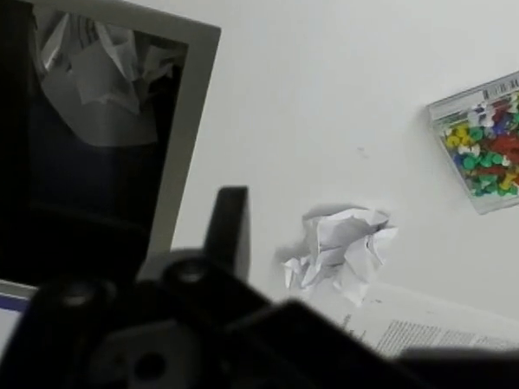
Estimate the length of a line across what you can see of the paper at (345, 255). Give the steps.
True size ≈ 6.4 cm
Endpoints: (304, 237), (378, 270)
Apparent size = √((378 - 304)² + (270 - 237)²) = 81 px
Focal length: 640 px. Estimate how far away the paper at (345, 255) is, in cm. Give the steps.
Distance from the camera = focal length × true size / apparent size = 640 × 6.4 / 81 = 50.6 cm
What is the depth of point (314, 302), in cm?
57.8
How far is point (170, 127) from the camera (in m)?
0.452
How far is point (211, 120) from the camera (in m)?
0.441
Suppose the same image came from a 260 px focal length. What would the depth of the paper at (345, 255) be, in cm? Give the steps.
Distance from the camera = focal length × true size / apparent size = 260 × 6.4 / 81 = 20.5 cm
